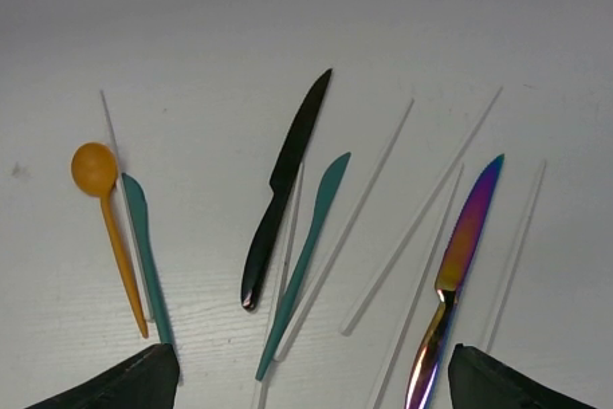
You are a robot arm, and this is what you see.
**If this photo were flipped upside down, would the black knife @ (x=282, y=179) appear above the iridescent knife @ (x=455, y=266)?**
no

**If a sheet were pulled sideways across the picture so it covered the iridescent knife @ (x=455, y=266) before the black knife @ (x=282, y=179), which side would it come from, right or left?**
right

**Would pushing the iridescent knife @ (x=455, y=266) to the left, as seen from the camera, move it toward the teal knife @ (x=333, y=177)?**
yes

